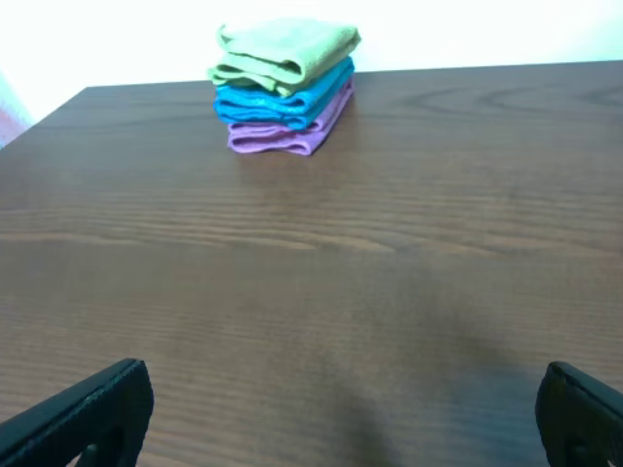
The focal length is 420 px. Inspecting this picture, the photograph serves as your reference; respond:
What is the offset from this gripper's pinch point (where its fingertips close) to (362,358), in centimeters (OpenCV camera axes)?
(2.6, 4.3, 16.4)

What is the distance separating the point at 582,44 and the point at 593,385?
0.59 m

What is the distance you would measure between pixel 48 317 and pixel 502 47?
1.925 ft

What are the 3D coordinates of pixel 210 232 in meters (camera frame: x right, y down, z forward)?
(-0.087, -0.001, 0.373)

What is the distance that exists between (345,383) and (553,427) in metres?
0.17

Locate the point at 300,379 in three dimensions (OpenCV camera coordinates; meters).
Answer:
(-0.006, 0.088, 0.256)

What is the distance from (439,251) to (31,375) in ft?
0.97

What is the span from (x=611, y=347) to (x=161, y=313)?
297 millimetres

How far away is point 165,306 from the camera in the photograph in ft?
1.04

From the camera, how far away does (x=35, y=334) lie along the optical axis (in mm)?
319

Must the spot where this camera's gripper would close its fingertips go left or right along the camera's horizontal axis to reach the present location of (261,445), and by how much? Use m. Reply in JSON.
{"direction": "left", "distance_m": 0.033}

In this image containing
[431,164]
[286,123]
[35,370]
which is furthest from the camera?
[286,123]

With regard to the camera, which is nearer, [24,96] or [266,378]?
[266,378]

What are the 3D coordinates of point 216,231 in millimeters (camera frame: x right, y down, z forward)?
(-82, -2, 373)

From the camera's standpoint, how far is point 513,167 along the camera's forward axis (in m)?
0.37

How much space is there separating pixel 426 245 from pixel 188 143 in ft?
1.04

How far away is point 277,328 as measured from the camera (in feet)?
0.94

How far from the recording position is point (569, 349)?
0.781ft

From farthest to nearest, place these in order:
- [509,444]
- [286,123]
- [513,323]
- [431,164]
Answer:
[286,123] > [431,164] > [513,323] > [509,444]

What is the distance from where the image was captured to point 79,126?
1.930ft

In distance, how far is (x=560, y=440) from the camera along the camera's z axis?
3.24 inches

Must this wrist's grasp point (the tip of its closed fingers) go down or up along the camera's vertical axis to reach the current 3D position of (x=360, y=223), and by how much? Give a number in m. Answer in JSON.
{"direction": "up", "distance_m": 0.042}

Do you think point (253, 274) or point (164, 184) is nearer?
point (253, 274)

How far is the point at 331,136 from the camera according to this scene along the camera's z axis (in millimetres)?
464

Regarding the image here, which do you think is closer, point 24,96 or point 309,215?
point 309,215

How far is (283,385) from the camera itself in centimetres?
25.5

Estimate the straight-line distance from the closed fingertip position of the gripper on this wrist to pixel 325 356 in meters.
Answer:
0.17
